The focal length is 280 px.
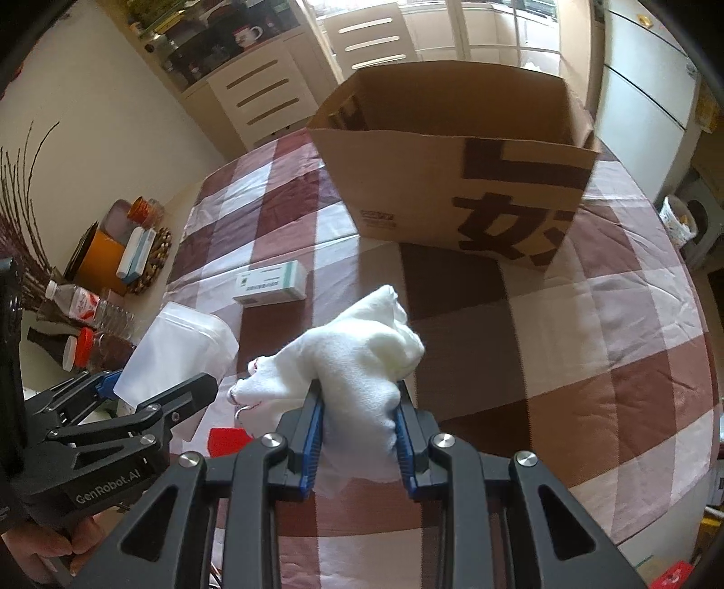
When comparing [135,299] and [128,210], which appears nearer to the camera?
[135,299]

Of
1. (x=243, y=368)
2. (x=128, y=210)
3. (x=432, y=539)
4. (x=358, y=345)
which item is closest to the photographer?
(x=358, y=345)

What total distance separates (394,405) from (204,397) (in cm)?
11.1

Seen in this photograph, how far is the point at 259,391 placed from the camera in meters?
0.14

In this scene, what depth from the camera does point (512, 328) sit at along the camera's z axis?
243mm

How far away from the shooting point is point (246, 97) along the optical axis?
2.720 ft

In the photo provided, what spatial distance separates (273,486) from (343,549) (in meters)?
0.24

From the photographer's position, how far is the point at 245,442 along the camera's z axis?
23.4 cm

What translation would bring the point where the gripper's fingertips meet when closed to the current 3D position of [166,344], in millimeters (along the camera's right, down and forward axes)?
(-124, -17, 20)

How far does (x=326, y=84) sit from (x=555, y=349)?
125.9 cm

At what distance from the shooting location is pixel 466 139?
14.0cm

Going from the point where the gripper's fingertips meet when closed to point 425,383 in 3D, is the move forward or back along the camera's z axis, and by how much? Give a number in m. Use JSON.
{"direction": "forward", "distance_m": 0.124}

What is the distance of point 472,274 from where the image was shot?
10.85 inches

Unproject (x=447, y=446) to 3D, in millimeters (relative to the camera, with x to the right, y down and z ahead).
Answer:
(27, 40, 74)

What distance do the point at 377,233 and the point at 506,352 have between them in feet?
0.64

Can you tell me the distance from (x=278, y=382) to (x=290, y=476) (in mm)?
74

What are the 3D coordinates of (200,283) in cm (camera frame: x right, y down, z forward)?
(-25.8, -5.0, 40.9)

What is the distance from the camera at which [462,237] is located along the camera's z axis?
0.25 meters

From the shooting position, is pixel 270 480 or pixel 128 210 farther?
pixel 128 210

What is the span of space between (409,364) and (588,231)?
32.4cm

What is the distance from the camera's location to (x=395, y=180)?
8.27 inches

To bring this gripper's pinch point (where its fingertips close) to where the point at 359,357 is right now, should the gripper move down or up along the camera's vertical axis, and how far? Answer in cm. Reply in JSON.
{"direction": "up", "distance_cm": 2.1}

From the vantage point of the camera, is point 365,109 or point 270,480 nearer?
point 270,480

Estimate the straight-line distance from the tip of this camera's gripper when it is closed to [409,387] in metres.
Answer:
0.14

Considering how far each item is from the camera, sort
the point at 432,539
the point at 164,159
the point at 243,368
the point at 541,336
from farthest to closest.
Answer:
the point at 164,159
the point at 243,368
the point at 541,336
the point at 432,539

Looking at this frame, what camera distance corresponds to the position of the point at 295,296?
1.049 feet

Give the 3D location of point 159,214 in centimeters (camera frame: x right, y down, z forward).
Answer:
(-52.2, -26.5, 57.1)
